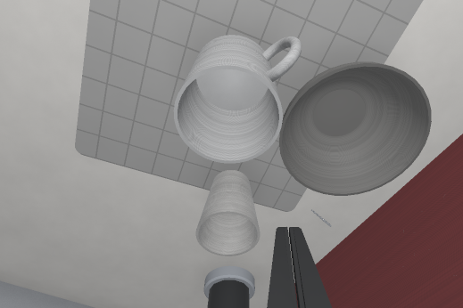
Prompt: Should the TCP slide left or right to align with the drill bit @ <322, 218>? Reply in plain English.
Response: Looks like right.

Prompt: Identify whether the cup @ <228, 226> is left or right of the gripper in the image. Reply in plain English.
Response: Should be left.

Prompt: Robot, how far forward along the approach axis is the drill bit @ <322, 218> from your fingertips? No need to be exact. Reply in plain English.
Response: Estimated 24 centimeters.

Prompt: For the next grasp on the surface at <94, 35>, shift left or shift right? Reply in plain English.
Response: Left, no doubt.

